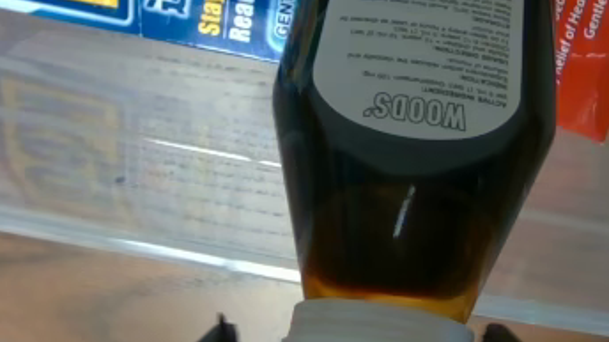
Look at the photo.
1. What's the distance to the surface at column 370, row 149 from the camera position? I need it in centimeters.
The depth is 9.3 cm.
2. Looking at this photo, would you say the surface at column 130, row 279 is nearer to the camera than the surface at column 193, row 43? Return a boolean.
False
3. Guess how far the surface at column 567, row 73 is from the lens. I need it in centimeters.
About 15.1 cm from the camera.
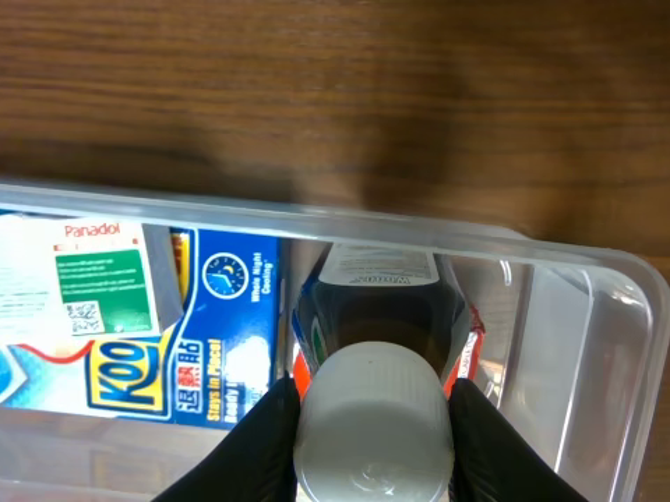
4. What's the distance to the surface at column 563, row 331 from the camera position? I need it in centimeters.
The depth is 18.0 cm.
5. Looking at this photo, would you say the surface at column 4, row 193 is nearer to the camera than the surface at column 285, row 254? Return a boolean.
True
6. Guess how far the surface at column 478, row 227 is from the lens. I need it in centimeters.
About 22.2 cm from the camera.
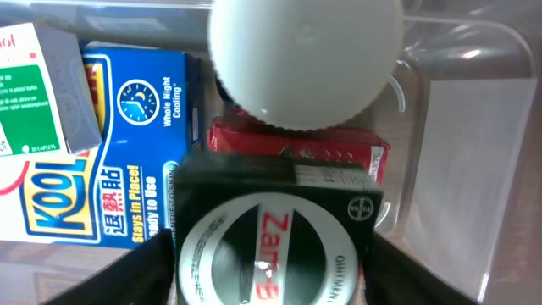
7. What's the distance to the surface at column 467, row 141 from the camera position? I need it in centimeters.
The depth is 12.9 cm.
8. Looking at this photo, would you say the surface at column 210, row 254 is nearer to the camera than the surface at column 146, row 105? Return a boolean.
True
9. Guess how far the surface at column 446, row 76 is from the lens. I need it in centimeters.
About 15.0 cm from the camera.
